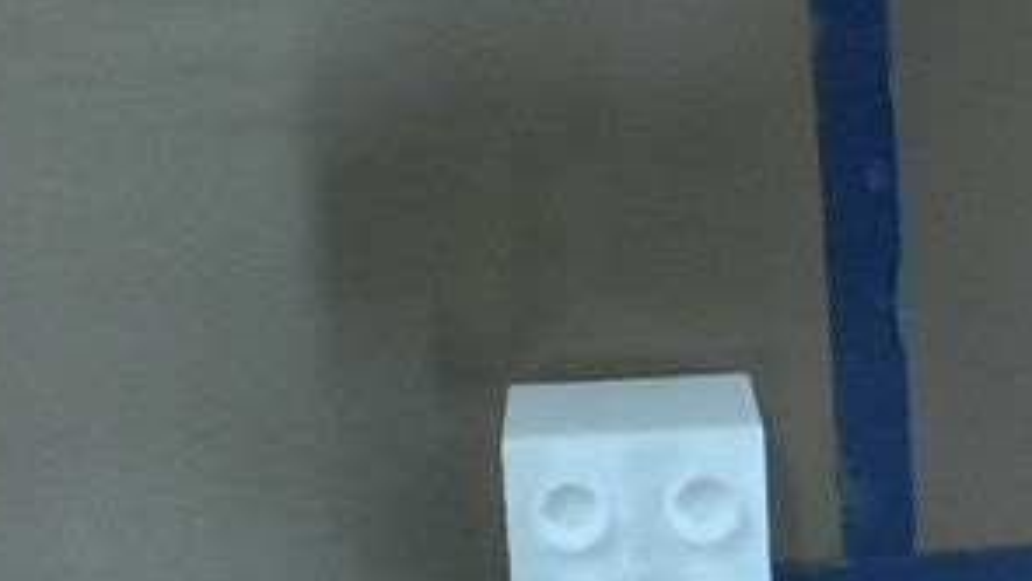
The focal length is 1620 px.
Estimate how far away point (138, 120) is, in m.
0.21
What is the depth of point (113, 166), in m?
0.21
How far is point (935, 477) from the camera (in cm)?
21.5
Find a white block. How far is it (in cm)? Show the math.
Location: (631, 474)
Endpoints: (509, 535), (768, 521)
Apparent size = √((768 − 509)² + (535 − 521)²) = 259 px
Real size ≈ 3.2 cm
Depth = focal length × real size / apparent size = 1620 × 3.2 / 259 = 20.0 cm
